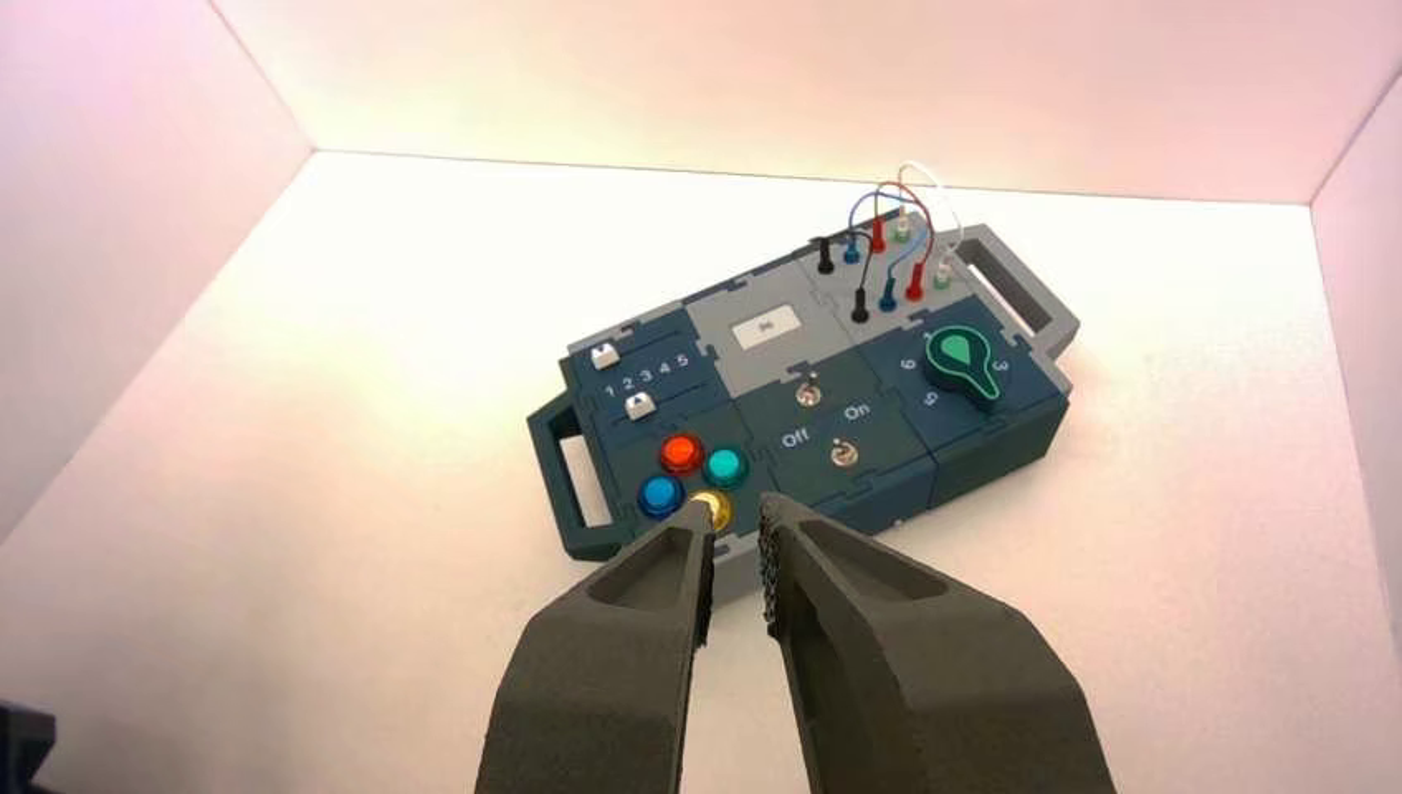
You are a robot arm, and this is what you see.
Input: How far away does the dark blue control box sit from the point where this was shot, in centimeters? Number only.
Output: 51.3
